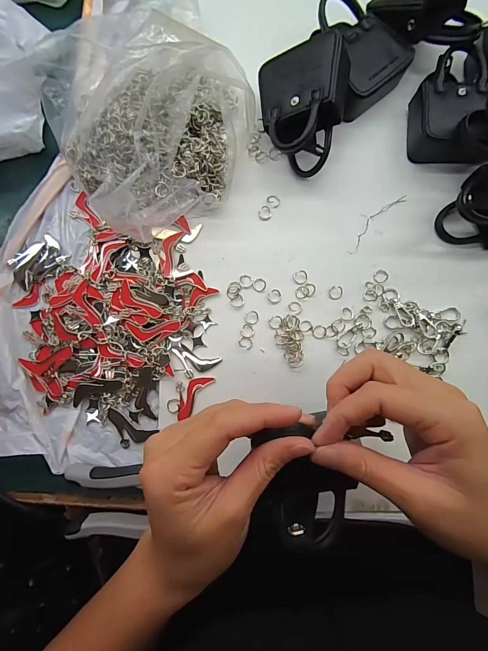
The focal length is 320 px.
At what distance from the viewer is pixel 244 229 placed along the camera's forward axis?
31.2 cm

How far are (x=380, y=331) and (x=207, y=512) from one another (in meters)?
0.214

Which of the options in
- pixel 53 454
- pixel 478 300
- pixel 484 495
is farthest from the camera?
pixel 478 300

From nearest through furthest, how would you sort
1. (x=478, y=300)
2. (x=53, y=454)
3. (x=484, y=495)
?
(x=484, y=495) < (x=53, y=454) < (x=478, y=300)

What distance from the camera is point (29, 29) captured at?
0.306 metres

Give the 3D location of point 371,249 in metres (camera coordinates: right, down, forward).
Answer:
(0.122, -0.073, 0.309)

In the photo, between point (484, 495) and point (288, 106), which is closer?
point (484, 495)

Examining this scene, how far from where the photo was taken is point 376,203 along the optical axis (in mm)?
315

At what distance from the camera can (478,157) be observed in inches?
11.16

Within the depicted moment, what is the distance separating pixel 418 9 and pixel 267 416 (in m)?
0.377

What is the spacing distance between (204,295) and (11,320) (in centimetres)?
17.5

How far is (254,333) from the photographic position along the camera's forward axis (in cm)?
29.5

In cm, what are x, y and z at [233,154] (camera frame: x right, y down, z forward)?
(-0.9, -15.0, 28.2)

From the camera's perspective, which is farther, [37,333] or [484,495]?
[37,333]

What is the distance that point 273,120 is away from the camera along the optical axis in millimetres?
288

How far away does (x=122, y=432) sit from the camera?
0.281 m

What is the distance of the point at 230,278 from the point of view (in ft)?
0.989

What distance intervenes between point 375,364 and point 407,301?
144 mm

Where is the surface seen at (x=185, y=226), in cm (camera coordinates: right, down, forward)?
(-5.5, -9.4, 30.6)

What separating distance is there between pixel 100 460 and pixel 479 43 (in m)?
0.516

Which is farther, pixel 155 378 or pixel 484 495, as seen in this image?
pixel 155 378

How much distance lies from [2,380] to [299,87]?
354 millimetres

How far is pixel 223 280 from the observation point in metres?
0.301
